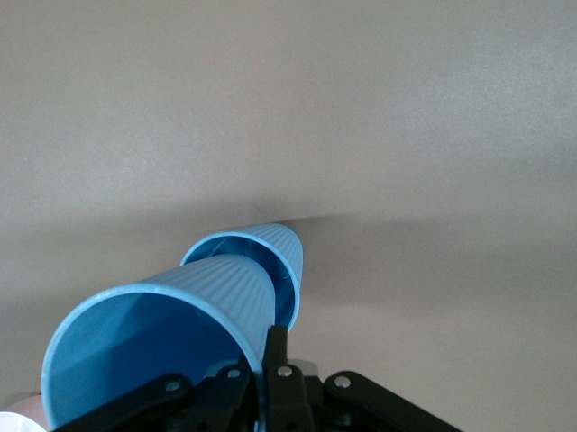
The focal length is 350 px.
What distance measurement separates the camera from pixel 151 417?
0.322 ft

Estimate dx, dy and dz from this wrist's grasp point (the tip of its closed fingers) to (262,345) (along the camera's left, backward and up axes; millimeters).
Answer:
(0, 24, 8)

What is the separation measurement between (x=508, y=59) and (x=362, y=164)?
0.132m

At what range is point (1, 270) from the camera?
1.258 ft

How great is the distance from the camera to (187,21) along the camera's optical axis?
0.988ft

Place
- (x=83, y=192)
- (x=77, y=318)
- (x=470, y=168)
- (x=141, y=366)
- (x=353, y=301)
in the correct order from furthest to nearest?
(x=83, y=192), (x=353, y=301), (x=470, y=168), (x=141, y=366), (x=77, y=318)

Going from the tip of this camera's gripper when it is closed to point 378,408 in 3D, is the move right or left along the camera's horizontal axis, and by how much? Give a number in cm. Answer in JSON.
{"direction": "right", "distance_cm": 3.5}

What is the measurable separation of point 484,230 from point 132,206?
0.322 m

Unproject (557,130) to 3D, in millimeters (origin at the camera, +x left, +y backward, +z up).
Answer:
(-204, -264, 66)

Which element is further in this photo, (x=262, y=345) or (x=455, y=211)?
(x=455, y=211)

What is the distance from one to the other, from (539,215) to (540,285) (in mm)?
59

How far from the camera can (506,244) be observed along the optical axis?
0.936 ft

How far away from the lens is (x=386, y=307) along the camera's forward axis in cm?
31.4

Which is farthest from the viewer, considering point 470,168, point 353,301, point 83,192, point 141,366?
point 83,192

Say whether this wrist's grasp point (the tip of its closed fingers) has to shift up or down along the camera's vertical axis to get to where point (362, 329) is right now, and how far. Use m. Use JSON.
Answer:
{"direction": "down", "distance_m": 0.044}

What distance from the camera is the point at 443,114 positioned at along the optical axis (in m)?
0.278

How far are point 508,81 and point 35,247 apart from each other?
0.473 m

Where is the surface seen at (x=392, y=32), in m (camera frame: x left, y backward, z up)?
(-0.081, -0.274, 0.146)

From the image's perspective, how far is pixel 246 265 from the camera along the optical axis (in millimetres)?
193

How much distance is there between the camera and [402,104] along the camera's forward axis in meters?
0.282

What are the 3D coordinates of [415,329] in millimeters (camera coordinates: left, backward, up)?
(-112, -312, -101)

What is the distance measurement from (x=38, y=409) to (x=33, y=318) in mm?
103

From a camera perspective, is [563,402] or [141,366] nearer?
[141,366]

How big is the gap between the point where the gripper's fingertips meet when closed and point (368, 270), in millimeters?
168

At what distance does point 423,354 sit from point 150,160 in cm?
31.0

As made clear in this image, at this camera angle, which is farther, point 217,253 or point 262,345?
point 217,253

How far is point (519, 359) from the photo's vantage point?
29.9cm
